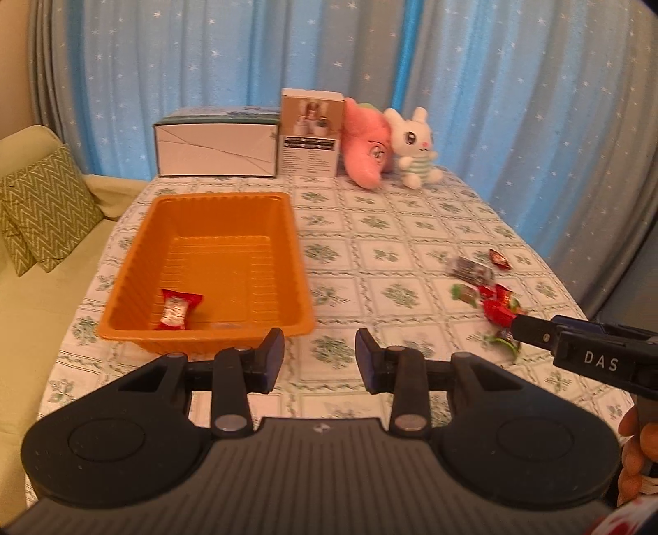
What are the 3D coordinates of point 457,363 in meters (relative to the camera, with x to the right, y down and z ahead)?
(0.042, 0.032, 0.085)

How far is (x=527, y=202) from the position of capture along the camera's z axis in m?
0.891

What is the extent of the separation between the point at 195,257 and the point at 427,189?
1.811ft

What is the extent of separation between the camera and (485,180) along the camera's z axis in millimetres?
928

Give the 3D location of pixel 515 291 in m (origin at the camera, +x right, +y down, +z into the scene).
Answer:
(0.329, 0.053, 0.441)

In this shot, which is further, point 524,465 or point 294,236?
point 294,236

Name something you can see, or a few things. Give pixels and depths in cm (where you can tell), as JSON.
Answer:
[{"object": "orange tray", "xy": [165, 338], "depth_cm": 24.1}, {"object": "pink plush", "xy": [366, 144], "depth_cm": 65.4}, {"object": "zigzag cushion", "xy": [41, 214]}, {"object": "white bunny plush", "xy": [415, 148], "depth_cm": 63.3}]

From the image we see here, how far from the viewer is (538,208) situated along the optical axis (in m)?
0.937

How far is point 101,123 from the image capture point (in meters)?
0.942

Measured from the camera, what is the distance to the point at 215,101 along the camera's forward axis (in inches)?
33.69

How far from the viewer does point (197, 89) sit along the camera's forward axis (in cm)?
83.6

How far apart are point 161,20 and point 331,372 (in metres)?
1.140

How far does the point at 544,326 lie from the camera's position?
15.1 centimetres

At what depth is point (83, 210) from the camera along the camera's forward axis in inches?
36.14

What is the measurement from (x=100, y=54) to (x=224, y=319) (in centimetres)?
122.2

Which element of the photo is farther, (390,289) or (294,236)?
(390,289)

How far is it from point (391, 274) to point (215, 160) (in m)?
0.437

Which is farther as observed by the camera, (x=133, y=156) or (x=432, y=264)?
(x=133, y=156)
